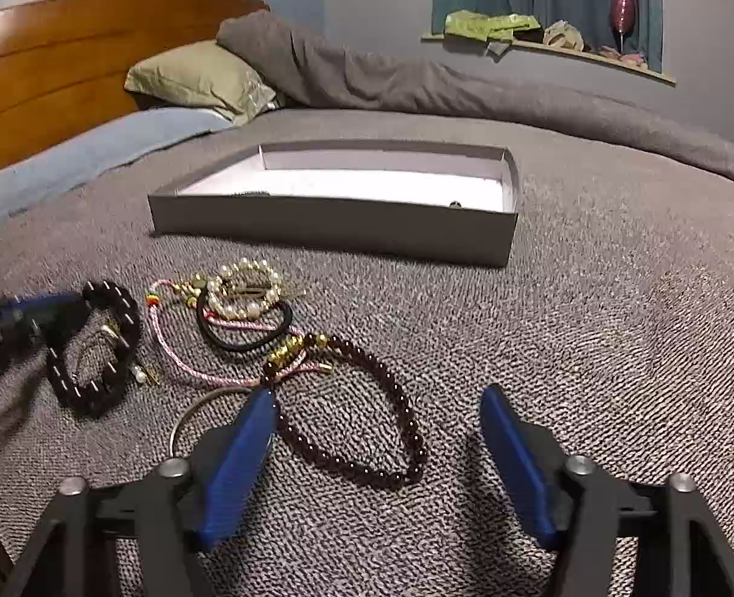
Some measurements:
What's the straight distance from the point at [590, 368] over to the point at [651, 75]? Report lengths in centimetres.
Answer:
251.0 centimetres
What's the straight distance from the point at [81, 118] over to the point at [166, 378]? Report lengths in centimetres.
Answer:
109.1 centimetres
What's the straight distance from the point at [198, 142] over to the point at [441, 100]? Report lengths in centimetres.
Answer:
58.2 centimetres
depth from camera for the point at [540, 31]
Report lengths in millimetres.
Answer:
1692 millimetres
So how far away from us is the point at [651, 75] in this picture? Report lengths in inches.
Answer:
57.7 inches
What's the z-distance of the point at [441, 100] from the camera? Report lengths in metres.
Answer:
0.828 metres
